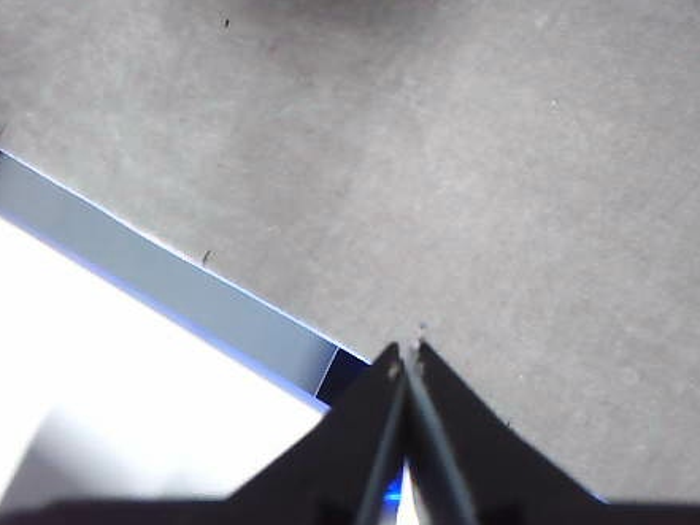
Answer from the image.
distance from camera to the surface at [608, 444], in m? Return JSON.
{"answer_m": 0.347}
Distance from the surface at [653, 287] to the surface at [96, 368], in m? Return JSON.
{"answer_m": 0.354}
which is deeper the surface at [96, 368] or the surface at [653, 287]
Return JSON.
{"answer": "surface at [96, 368]"}
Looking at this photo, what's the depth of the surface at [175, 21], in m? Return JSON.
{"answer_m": 0.507}
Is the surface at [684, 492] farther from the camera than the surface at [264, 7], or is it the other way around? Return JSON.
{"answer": "surface at [264, 7]"}
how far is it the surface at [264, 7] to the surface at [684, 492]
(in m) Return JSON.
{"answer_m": 0.378}
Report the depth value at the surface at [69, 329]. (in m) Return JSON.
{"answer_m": 0.510}
